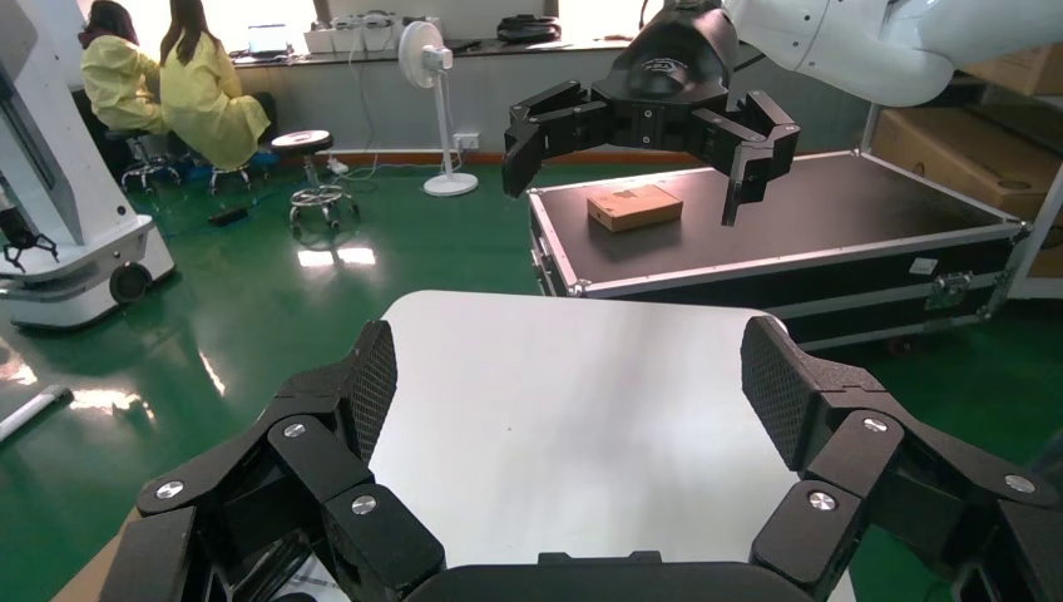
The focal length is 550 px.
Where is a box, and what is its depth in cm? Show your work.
Pixel: (626, 210)
Opposite edges: (591, 215), (680, 200)
Size in pixels = √((680 − 591)² + (215 − 200)²) = 90 px
Physical size ≈ 27.9 cm
Depth = focal length × physical size ÷ size in pixels = 550 × 27.9 ÷ 90 = 170.5 cm
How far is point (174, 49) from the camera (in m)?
3.128
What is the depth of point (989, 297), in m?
1.623
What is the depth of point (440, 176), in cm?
348.5
